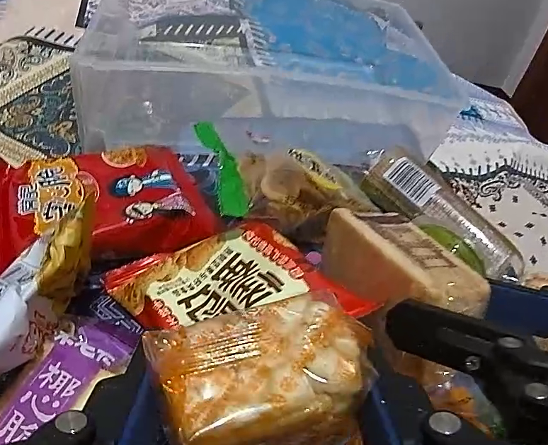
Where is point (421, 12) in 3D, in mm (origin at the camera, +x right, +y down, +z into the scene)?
(614, -867, 1577)

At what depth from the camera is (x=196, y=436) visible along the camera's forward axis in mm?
80

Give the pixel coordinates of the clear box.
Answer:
(259, 69)

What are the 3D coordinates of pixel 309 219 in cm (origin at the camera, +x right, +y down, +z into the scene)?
(1.8, -0.2, 22.5)

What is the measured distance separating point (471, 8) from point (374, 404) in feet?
6.599

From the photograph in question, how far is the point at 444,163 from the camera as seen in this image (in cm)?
33.7

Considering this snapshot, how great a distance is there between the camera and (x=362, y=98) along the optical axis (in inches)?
9.98

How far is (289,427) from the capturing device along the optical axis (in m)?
0.085

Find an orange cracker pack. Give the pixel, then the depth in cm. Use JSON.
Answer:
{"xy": [259, 395], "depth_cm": 8.5}

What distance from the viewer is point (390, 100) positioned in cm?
25.6

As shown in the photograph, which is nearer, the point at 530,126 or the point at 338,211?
the point at 338,211

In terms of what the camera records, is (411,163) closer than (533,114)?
Yes

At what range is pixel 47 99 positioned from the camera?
308 millimetres

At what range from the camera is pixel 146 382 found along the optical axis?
0.292 feet

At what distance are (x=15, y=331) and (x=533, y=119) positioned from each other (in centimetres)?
232.0

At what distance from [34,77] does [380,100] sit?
0.283 meters

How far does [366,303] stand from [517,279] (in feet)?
0.405

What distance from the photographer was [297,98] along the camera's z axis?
9.84 inches

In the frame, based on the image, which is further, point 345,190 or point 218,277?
point 345,190
